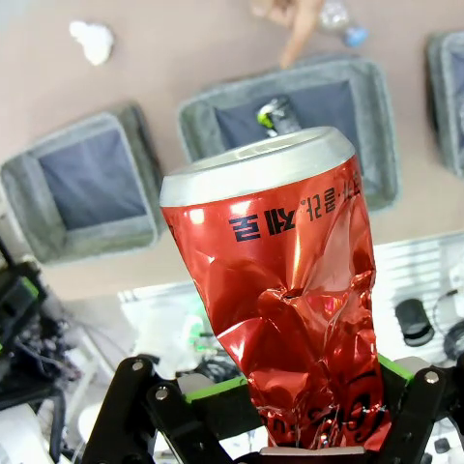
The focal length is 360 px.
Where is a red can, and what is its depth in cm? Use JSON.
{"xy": [266, 217], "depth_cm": 8.5}
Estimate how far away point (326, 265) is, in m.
0.096
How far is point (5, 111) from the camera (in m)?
0.499
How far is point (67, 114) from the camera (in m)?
0.511
